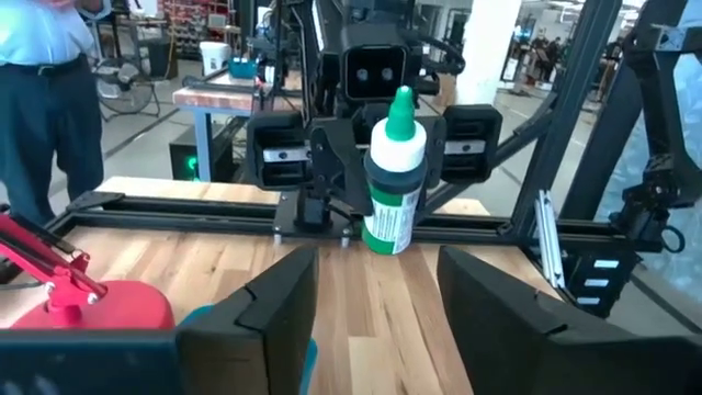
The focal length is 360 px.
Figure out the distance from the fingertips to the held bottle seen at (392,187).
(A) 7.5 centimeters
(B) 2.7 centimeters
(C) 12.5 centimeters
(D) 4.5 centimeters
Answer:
A
